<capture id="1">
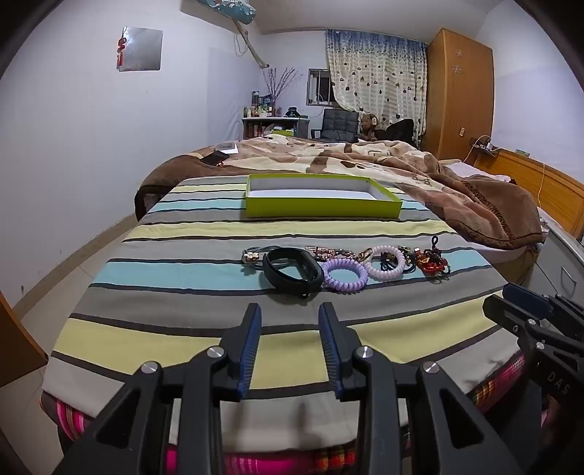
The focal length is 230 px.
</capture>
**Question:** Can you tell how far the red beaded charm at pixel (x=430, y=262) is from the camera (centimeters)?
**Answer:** 24.9 cm.

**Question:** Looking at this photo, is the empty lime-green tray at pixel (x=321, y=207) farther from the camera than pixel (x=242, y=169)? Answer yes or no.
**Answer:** No.

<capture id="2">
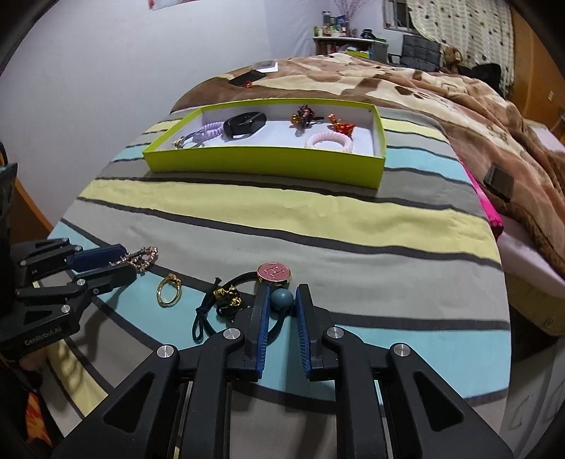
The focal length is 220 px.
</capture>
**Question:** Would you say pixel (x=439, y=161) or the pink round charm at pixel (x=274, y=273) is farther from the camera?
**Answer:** Pixel (x=439, y=161).

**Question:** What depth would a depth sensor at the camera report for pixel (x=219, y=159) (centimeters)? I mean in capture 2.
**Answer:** 20.1 cm.

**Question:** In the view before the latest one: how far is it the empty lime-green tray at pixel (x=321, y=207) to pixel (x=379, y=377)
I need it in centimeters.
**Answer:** 31.3 cm.

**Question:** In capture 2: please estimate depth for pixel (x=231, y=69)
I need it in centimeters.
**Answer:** 136.1 cm.

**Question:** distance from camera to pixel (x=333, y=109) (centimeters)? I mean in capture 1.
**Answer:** 232.2 cm.

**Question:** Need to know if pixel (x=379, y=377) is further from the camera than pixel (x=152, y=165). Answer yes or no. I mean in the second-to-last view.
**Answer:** No.

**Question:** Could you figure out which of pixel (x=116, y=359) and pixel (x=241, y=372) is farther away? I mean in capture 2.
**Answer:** Pixel (x=116, y=359).

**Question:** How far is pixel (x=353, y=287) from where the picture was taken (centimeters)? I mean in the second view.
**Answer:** 12.5 cm.

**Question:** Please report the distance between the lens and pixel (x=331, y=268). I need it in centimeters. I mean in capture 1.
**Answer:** 24.5 cm.

